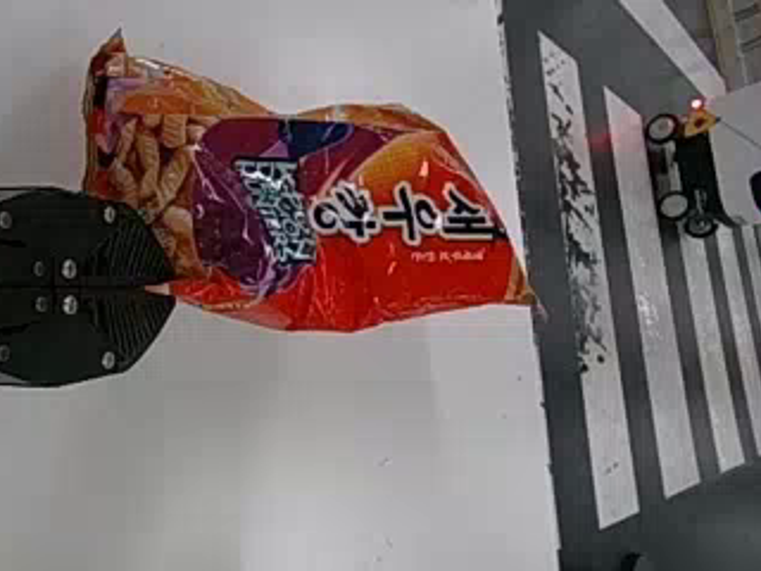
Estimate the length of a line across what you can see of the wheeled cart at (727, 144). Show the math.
Physical span ≈ 77.3 cm
Endpoints: (716, 98), (748, 225)
Span in pixels = √((748 − 716)² + (225 − 98)²) = 131 px
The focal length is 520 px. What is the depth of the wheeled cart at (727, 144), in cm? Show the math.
Distance from the camera = focal length × physical span ÷ span in pixels = 520 × 77.3 ÷ 131 = 306.8 cm
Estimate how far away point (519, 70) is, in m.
2.288
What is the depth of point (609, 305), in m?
2.480
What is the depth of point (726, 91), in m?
5.311
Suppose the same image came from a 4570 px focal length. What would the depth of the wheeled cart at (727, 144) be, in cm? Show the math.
Distance from the camera = focal length × physical span ÷ span in pixels = 4570 × 77.3 ÷ 131 = 2696.6 cm
